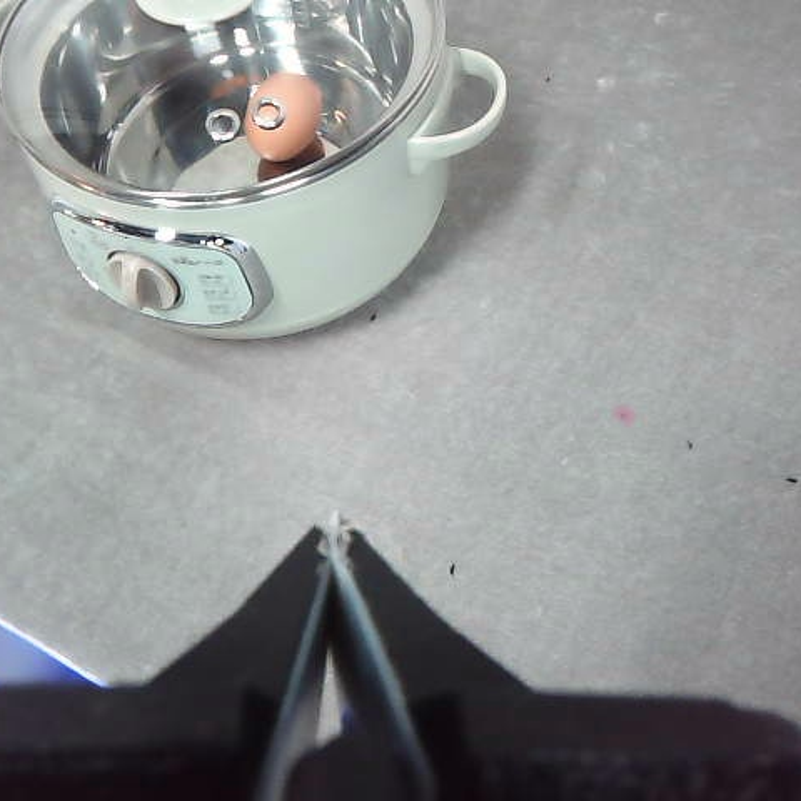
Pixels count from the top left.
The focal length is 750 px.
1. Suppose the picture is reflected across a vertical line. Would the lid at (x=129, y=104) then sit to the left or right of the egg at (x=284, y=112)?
right
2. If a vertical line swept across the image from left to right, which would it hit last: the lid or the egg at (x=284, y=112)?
the egg
